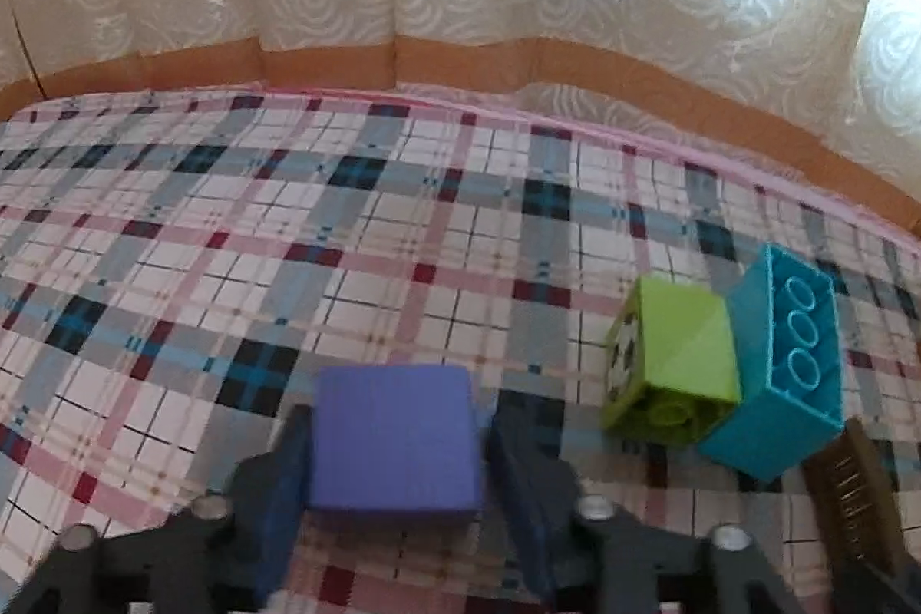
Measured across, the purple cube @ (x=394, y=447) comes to 0.04 m.
